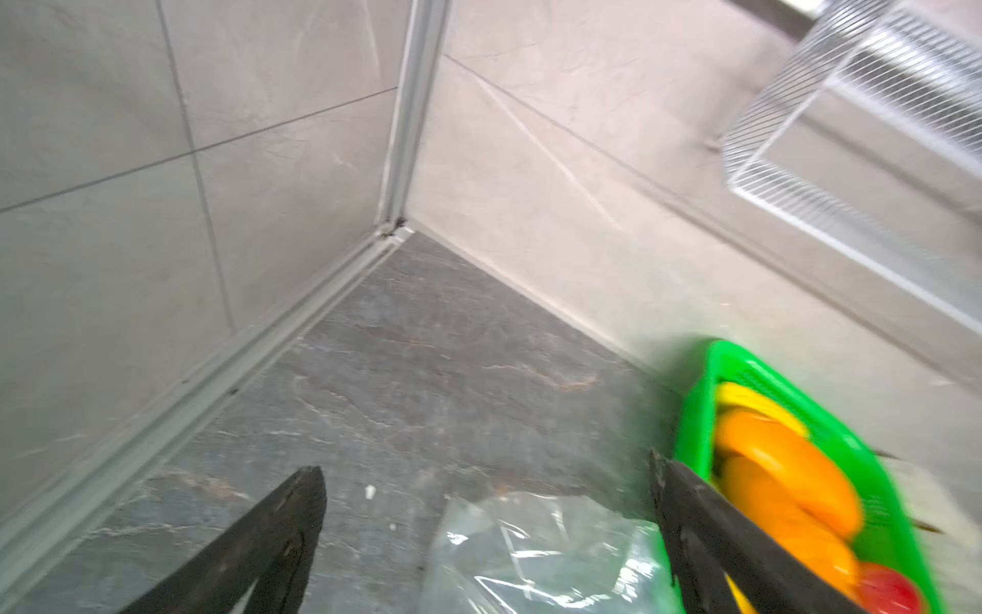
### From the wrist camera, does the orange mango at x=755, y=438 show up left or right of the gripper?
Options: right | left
right

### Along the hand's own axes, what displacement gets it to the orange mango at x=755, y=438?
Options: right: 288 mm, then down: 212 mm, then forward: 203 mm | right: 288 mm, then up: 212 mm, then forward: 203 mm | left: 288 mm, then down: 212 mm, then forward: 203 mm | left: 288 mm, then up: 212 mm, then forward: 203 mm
right: 288 mm, then down: 212 mm, then forward: 203 mm

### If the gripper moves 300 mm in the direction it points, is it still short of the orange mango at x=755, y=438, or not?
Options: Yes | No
No

